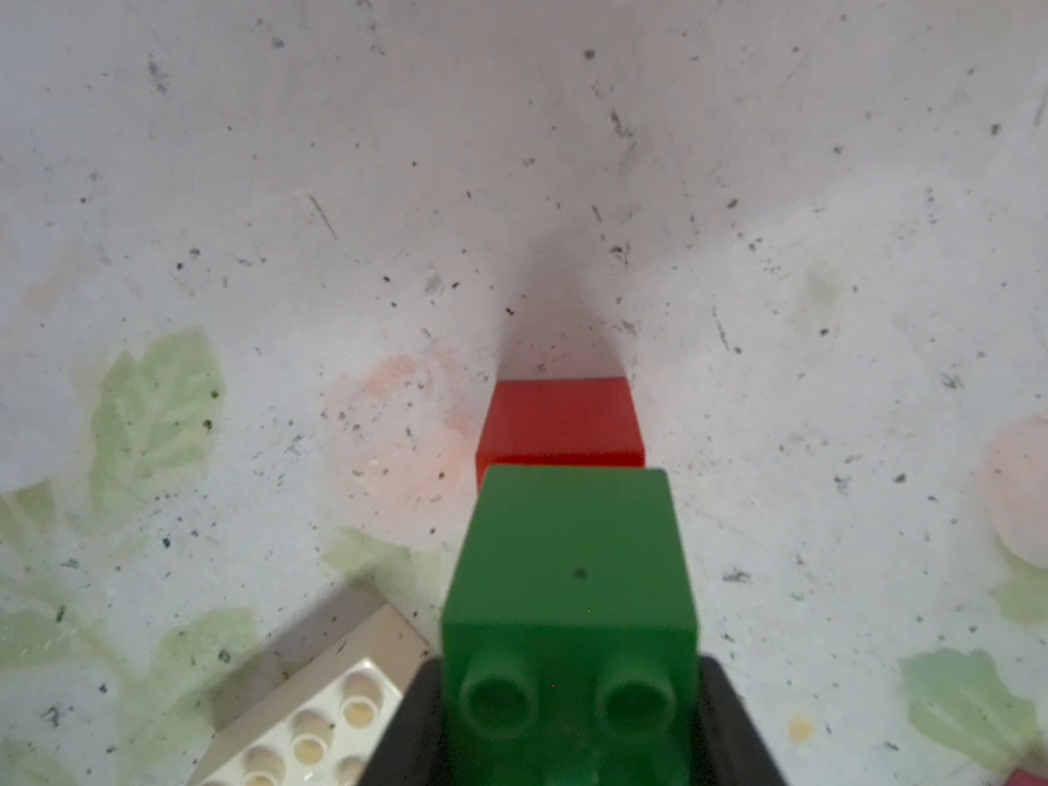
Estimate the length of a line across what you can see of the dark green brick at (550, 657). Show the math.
Real size ≈ 3.1 cm
Edge pixels: (444, 655), (696, 662)
Apparent size = sqrt((696 - 444)^2 + (662 - 655)^2) = 252 px
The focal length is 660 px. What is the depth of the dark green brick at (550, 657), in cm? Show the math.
Depth = focal length * real size / apparent size = 660 * 3.1 / 252 = 8.1 cm
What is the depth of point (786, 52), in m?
0.14
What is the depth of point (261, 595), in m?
0.17
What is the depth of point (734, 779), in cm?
7.0
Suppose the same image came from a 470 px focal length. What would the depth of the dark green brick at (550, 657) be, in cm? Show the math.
Depth = focal length * real size / apparent size = 470 * 3.1 / 252 = 5.8 cm
